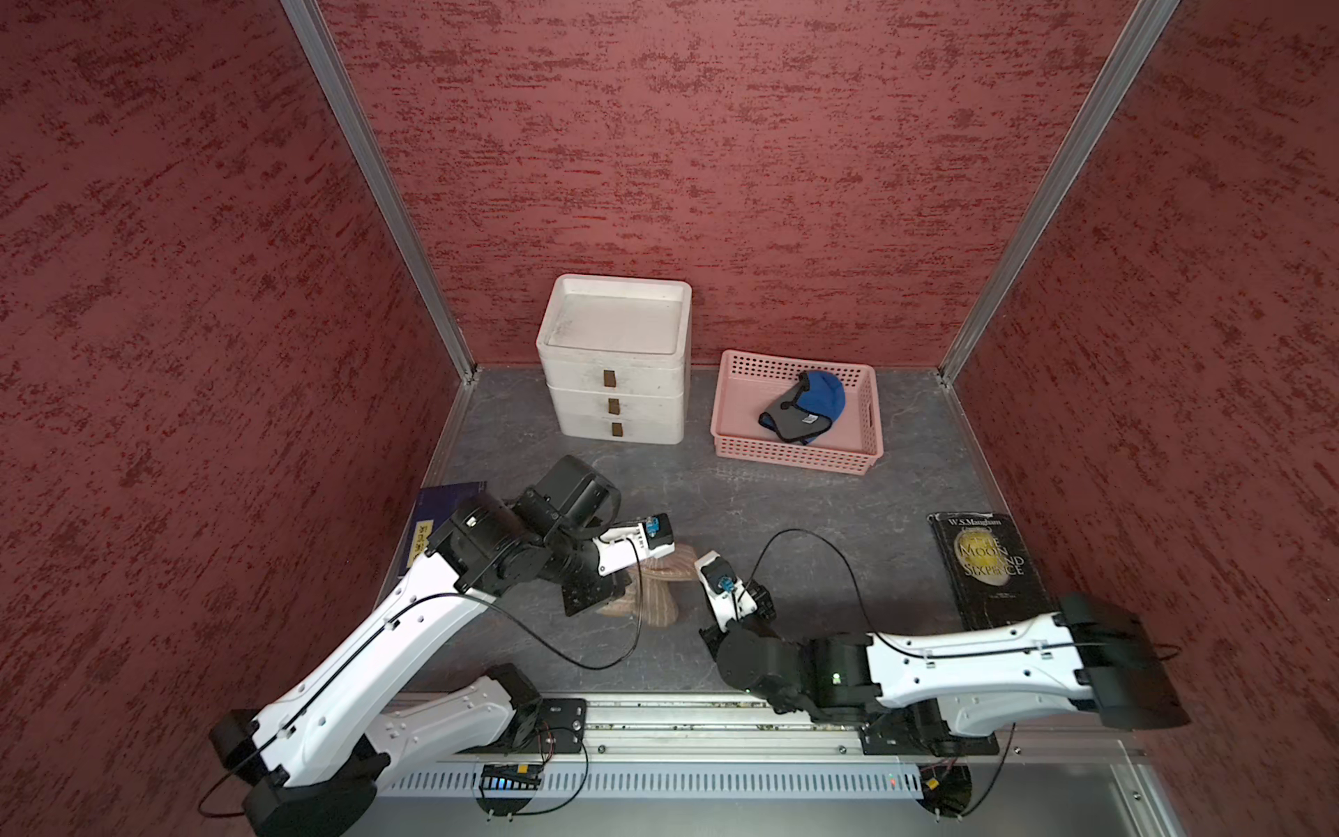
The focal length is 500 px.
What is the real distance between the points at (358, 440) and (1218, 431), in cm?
125.4
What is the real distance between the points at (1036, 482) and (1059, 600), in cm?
61.1
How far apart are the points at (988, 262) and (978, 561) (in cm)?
60.3
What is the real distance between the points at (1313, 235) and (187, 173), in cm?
124.2
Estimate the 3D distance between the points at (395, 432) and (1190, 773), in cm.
135.3
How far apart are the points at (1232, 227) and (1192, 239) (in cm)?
5.1
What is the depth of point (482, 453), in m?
1.081
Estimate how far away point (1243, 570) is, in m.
0.612
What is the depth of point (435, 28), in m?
0.737
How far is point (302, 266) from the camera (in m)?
0.737
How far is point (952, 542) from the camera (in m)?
0.931
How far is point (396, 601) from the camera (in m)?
0.417
